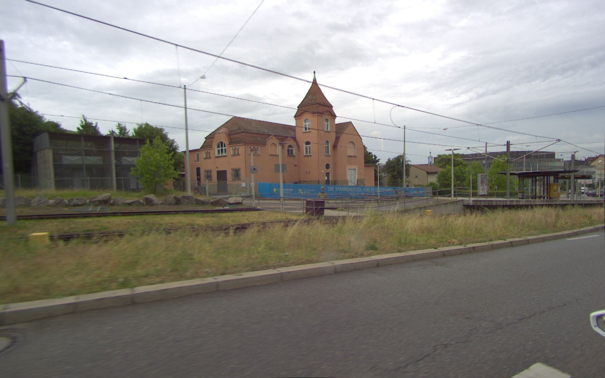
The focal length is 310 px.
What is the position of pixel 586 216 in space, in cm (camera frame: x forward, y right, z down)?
(1790, 1623, 138)

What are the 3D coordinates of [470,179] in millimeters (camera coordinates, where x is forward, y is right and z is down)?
(69810, 37274, -2629)

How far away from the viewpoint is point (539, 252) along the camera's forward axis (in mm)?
8178

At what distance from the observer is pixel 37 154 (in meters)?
38.7

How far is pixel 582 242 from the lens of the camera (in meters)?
10.2

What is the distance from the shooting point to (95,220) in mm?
12549

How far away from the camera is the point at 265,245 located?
737 cm

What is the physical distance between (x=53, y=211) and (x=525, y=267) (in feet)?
63.7

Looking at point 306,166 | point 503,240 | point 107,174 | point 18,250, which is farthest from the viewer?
point 306,166

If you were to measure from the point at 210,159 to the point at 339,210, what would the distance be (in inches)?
1341

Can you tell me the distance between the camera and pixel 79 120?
46.7m

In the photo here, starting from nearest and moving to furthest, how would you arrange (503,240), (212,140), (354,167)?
(503,240), (212,140), (354,167)

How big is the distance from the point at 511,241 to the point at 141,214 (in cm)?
1504

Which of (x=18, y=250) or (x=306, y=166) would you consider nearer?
(x=18, y=250)

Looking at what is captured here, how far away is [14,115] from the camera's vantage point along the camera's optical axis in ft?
138

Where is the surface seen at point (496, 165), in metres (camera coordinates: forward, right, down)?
(77.43, 47.80, -6.13)

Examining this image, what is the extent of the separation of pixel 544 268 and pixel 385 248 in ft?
10.5

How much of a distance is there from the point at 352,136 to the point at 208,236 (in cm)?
5113

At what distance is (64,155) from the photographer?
36556 millimetres

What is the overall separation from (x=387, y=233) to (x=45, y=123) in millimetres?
53754

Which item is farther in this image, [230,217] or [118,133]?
[118,133]

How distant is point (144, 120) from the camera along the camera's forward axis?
55035 mm
